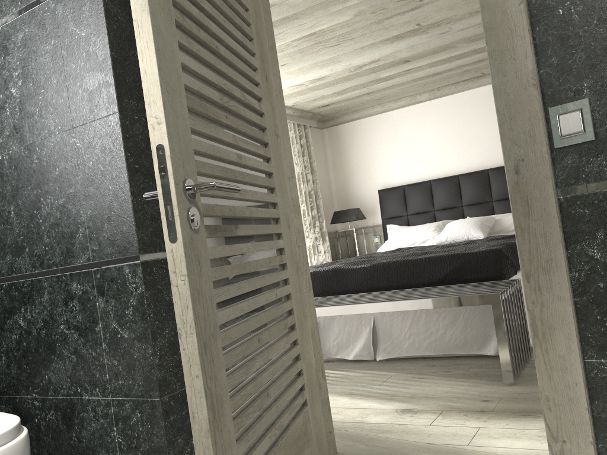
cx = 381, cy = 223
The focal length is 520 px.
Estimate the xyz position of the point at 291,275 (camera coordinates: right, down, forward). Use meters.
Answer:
(-0.40, 0.23, 2.28)

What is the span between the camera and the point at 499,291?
319 cm

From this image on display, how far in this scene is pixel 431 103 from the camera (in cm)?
700

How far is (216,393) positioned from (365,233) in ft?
20.1

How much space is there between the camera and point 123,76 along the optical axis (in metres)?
2.01

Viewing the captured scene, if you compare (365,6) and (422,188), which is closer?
(365,6)

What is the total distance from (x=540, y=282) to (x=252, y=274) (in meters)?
1.01

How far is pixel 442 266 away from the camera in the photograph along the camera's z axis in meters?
3.95

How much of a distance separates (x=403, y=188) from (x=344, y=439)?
479 centimetres

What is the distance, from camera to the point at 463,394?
121 inches

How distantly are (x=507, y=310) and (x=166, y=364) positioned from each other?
2047 millimetres

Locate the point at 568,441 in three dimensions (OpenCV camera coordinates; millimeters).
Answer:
(606, 706, 1675)

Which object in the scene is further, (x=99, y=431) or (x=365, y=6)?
(x=365, y=6)

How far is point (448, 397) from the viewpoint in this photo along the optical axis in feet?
10.0

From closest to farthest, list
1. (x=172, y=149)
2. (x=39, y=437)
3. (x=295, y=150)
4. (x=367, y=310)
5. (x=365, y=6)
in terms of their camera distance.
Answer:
(x=172, y=149), (x=39, y=437), (x=367, y=310), (x=365, y=6), (x=295, y=150)

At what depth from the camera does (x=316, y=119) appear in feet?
23.8

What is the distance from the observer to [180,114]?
1484 millimetres

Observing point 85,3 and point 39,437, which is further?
point 39,437

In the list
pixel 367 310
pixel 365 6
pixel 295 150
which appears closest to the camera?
pixel 367 310

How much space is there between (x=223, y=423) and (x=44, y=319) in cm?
131

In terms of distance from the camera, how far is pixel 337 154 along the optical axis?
7703mm

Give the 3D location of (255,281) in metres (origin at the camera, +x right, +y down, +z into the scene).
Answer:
(-0.45, 0.21, 1.85)

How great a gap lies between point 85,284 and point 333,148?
5.80m
